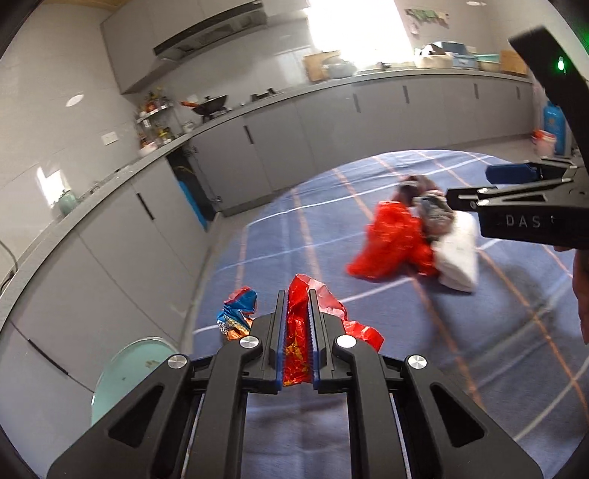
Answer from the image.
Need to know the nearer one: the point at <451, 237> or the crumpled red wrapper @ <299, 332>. the crumpled red wrapper @ <299, 332>
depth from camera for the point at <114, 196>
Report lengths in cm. 71.4 cm
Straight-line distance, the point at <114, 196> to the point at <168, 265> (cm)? 42.1 cm
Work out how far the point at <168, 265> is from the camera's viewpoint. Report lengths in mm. 991 mm
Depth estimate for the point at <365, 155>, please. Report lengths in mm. 1677 mm
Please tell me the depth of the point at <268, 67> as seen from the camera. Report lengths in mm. 1669 mm
